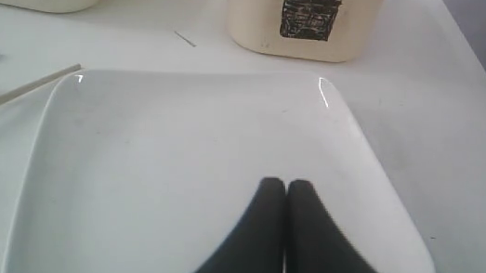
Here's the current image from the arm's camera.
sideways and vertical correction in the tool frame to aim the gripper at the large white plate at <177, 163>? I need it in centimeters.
Left 7.9 cm / down 10.3 cm
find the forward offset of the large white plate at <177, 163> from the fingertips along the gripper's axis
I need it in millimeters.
204 mm
